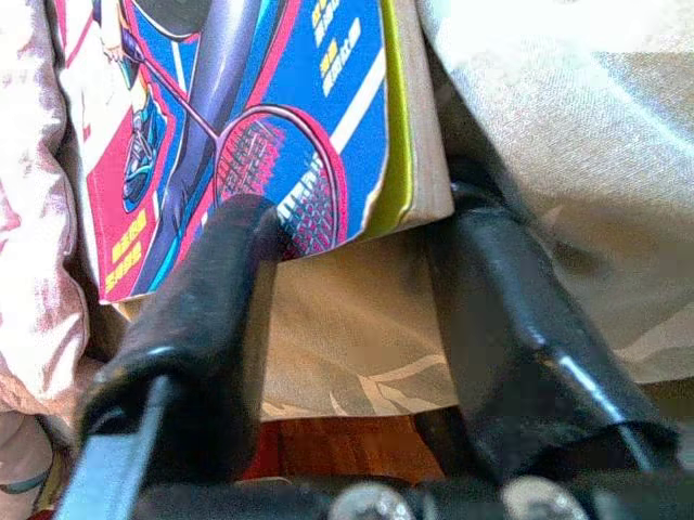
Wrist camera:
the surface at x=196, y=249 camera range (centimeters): 6.8
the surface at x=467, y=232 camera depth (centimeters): 7.2
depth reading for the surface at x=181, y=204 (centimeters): 12.8
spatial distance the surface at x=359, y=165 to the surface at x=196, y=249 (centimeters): 3.0
